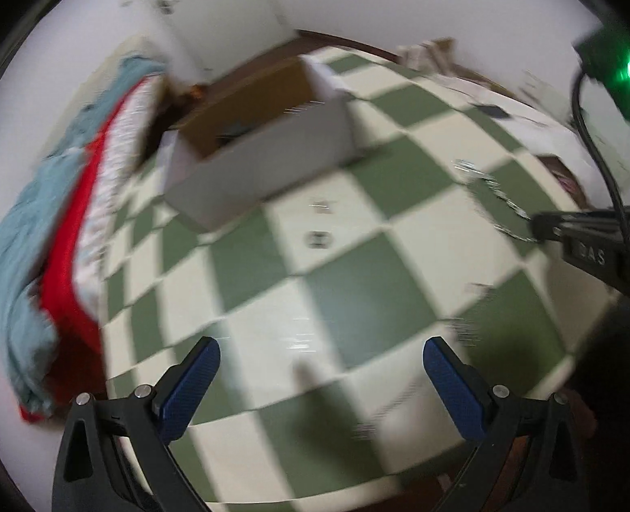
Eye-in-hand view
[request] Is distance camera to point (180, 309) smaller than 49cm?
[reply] Yep
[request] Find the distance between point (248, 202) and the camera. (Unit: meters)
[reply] 0.221m
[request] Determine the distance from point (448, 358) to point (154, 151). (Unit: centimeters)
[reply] 199.5cm
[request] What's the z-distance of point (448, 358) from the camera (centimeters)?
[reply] 8.3cm
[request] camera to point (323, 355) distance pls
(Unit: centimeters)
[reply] 15.6cm
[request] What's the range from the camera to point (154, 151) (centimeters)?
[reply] 142.9cm
